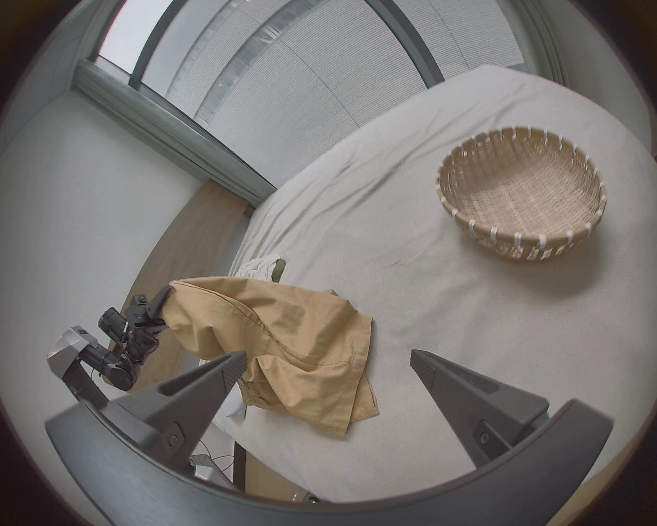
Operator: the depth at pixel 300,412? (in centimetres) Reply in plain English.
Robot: The camera sees pixel 300,412 at a depth of 21.5 cm.
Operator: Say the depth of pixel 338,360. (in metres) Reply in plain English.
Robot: In this image, the depth of pixel 338,360 is roughly 0.271 m.
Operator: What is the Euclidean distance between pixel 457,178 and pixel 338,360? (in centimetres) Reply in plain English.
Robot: The distance of pixel 457,178 from pixel 338,360 is about 38.7 cm.
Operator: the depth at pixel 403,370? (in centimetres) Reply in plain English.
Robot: The distance from the camera to pixel 403,370 is 22.7 cm.
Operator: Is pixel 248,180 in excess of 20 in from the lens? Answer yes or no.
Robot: yes
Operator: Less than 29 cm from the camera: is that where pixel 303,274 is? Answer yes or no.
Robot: no
